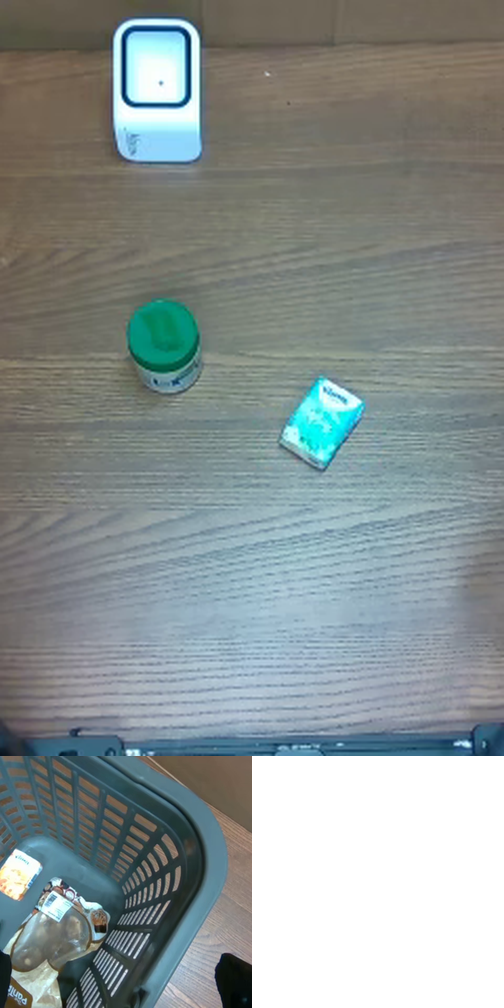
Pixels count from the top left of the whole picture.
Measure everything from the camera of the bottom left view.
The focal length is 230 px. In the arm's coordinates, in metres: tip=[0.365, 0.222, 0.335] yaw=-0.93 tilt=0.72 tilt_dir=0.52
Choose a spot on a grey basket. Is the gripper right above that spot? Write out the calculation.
Grey basket: at (194, 848)
Going straight down, the gripper lands at: (91, 948)
Offset right in the image ≈ 0.079 m
Offset up in the image ≈ 0.086 m
Image right, in the arm's axes = (cos(yaw), sin(yaw)) = (cos(-0.93), sin(-0.93)) = (0.598, -0.802)
Image up, in the arm's axes = (-sin(yaw), cos(yaw)) = (0.802, 0.598)
Move = offset right · image right + offset up · image up = 0.079 · (0.598, -0.802) + 0.086 · (0.802, 0.598) = (0.116, -0.012) m
Target = tip + move = (0.365, 0.222) + (0.116, -0.012) = (0.481, 0.210) m
Length of the move = √(0.116² + (-0.012)²) = 0.117 m
Lined up (within 0.02 m)? 0.117 ≥ 0.02, so no
